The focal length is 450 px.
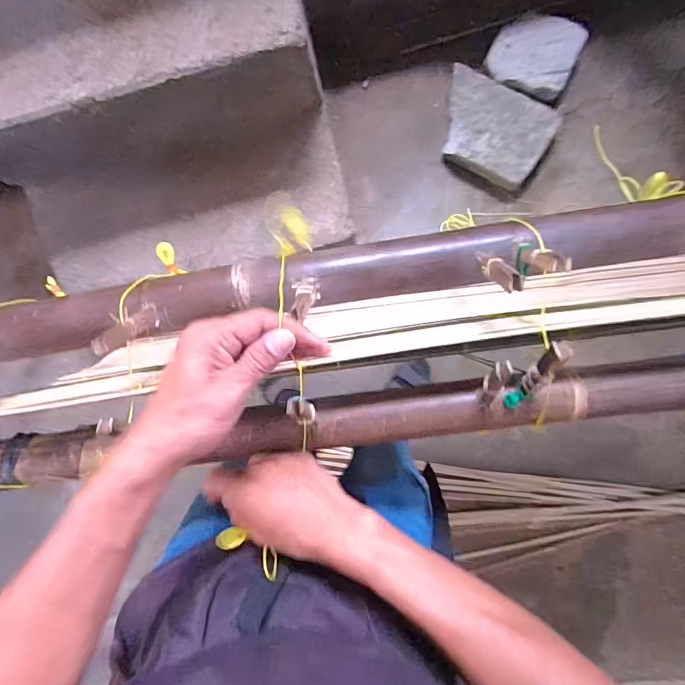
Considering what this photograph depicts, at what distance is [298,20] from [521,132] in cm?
61.2

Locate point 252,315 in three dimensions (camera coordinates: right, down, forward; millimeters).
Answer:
(-58, -17, 290)

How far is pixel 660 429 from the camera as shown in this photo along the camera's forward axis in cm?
120.4

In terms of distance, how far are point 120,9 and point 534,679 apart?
1022mm

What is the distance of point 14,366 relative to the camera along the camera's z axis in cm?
124.9

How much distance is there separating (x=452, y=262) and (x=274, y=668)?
1.050 ft

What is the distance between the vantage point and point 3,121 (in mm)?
784

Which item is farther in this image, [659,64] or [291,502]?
[659,64]

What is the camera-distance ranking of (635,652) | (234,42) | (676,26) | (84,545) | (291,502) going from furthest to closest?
1. (635,652)
2. (676,26)
3. (234,42)
4. (291,502)
5. (84,545)

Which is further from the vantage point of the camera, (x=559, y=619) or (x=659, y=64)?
(x=559, y=619)

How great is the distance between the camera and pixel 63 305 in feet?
1.35

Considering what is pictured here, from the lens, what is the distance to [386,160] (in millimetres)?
1201

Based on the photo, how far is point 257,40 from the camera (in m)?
0.75

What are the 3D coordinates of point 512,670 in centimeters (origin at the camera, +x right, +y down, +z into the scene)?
(10.7, 20.7, 28.6)

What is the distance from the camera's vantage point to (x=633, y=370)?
1.299ft

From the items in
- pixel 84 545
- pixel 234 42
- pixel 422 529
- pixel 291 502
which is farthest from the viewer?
pixel 234 42

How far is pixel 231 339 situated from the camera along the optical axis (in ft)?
0.94

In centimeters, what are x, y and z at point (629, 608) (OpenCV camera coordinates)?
(83.8, 77.7, 132.2)

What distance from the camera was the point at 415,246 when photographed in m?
0.40

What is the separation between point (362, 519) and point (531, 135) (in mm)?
1079

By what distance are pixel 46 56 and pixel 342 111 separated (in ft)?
2.12

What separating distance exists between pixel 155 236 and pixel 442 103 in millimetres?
791

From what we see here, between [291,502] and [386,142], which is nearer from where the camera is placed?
[291,502]
